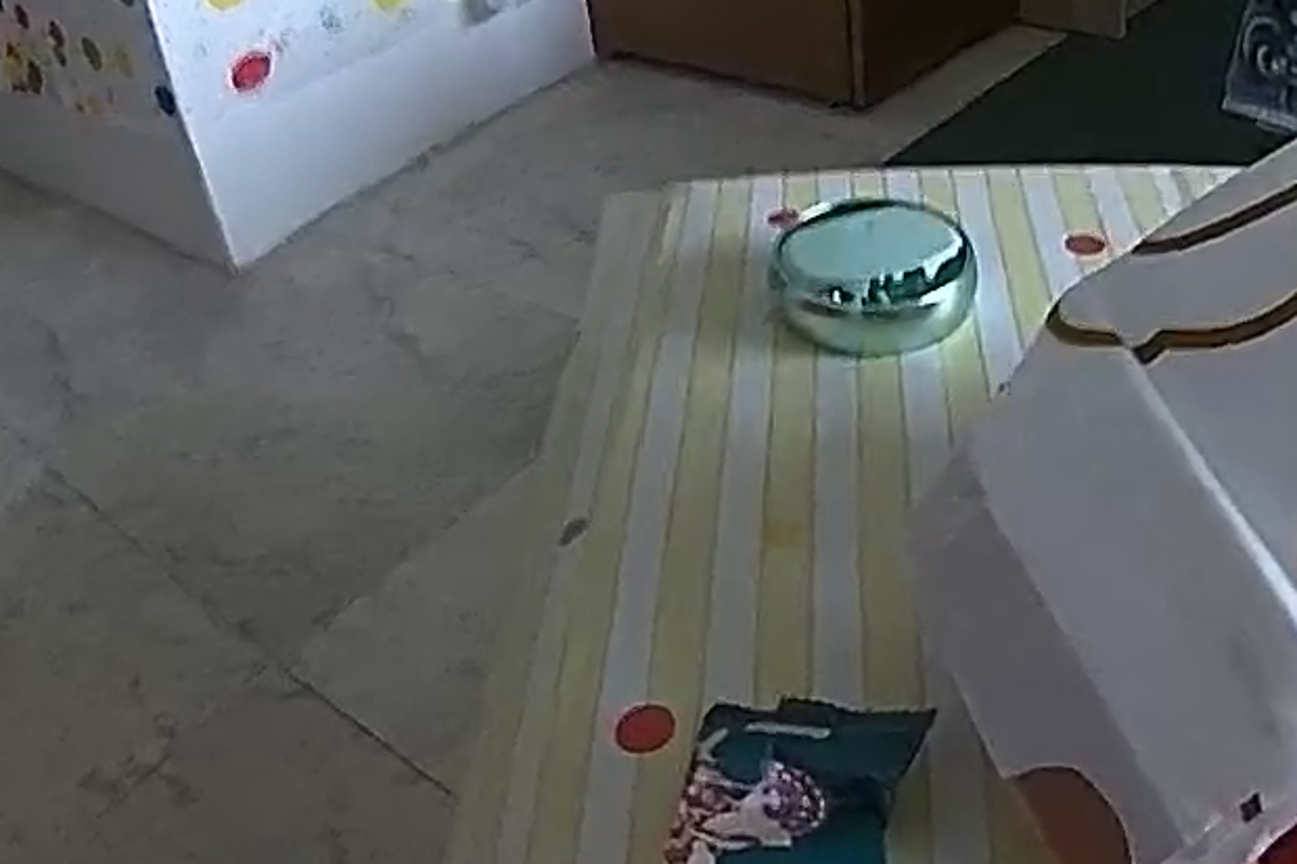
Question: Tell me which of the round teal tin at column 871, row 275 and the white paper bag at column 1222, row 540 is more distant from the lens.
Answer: round teal tin

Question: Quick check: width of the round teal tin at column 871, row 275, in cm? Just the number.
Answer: 6.9

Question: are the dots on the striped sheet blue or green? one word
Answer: Red

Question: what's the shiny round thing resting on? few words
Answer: a striped sheet

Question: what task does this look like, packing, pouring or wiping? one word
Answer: Packing

